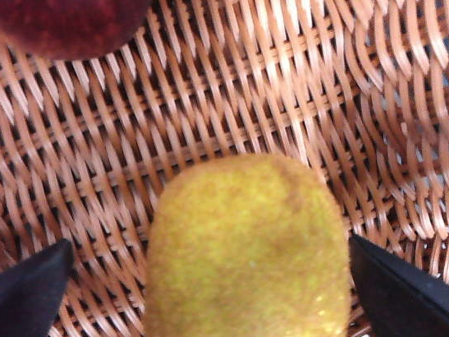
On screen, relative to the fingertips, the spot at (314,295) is lower.
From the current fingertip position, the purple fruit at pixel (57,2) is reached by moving 3.4cm to the left, 7.4cm up and 1.7cm back.
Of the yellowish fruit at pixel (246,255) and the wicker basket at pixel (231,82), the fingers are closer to the yellowish fruit.
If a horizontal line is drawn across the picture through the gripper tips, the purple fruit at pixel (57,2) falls above it.
